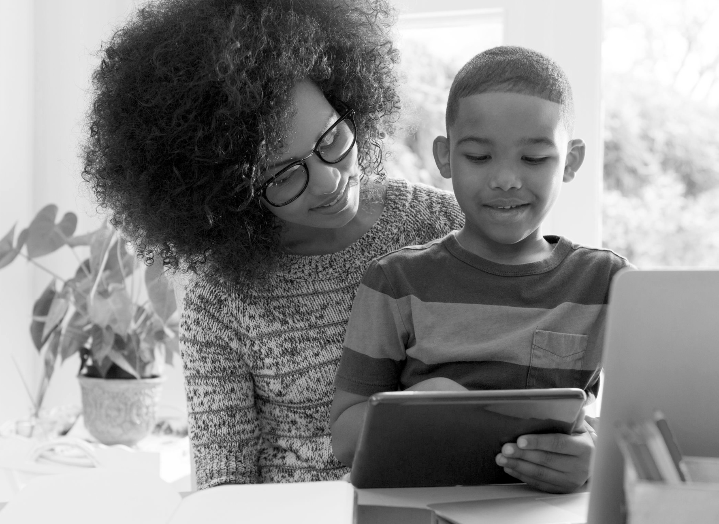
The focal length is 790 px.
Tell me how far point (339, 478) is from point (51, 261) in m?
1.40

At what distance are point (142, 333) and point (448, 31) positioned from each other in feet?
3.75

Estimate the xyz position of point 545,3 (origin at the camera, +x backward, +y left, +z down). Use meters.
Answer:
(-2.02, -0.47, -0.66)

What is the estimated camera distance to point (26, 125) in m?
2.23

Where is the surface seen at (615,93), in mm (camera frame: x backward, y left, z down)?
(-3180, -1025, -674)

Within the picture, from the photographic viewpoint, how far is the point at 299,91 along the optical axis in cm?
111

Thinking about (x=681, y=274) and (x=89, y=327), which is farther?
(x=89, y=327)

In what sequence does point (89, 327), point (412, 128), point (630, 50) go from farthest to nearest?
1. point (630, 50)
2. point (89, 327)
3. point (412, 128)

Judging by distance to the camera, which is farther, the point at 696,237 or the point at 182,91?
the point at 696,237

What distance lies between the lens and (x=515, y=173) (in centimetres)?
99

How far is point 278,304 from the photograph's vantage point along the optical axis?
124 cm

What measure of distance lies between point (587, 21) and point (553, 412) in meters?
1.54

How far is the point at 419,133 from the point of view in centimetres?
248

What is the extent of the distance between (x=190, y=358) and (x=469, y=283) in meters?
0.48

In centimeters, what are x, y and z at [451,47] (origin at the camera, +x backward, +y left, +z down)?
(-217, -25, -59)

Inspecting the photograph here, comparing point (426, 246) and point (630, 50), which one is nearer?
point (426, 246)

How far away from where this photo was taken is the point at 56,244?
6.32ft

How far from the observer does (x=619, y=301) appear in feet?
1.54

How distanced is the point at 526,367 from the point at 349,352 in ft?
0.75

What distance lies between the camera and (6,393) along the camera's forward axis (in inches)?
89.1

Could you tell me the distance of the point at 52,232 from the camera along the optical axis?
1.93 m

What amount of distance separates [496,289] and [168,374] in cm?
143

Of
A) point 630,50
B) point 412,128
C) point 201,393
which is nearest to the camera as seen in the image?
point 201,393
